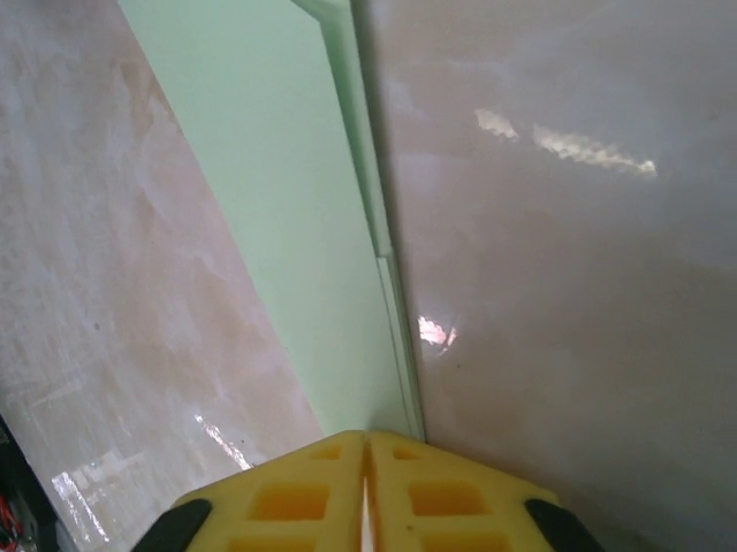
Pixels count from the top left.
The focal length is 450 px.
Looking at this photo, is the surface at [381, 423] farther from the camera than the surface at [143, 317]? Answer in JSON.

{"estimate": false}

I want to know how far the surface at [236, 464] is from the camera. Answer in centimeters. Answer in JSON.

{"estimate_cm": 12.9}

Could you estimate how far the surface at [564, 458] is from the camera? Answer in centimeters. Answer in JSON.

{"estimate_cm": 6.8}

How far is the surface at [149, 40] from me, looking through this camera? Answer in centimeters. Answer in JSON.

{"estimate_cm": 11.2}

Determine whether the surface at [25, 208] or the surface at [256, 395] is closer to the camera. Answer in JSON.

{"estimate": "surface at [256, 395]"}

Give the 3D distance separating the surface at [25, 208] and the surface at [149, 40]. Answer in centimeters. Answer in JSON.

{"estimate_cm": 14.3}

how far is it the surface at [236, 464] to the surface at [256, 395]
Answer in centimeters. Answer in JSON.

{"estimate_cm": 2.8}

